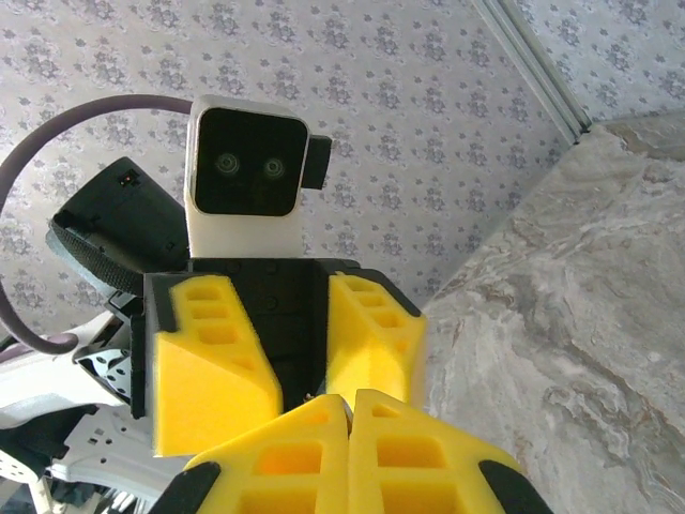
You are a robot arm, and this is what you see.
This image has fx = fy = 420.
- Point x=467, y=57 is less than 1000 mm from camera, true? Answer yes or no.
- Yes
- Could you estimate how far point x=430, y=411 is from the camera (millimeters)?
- 556 mm
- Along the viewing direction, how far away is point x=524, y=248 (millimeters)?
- 644 mm
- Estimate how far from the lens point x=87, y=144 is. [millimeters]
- 623 mm
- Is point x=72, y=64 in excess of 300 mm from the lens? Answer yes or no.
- Yes
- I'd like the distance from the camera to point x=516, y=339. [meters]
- 0.534 m
